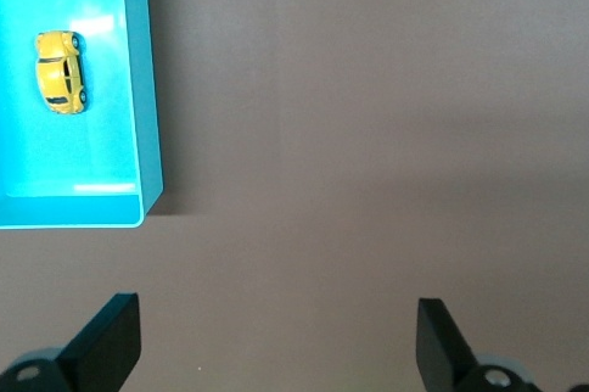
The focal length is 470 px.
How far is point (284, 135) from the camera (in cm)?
62.0
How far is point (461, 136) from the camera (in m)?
0.617
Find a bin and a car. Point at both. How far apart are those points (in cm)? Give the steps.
Bin: at (151, 91), depth ≈ 59.5 cm
Car: at (60, 72), depth ≈ 56.9 cm
Gap in the image plane ≈ 10.5 cm
Depth gap = 59.5 − 56.9 = 2.6 cm
Straight-line distance = √(gap in the image plane² + depth gap²) = √(10.5² + 2.6²) = 10.8 cm
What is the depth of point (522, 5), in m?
0.586
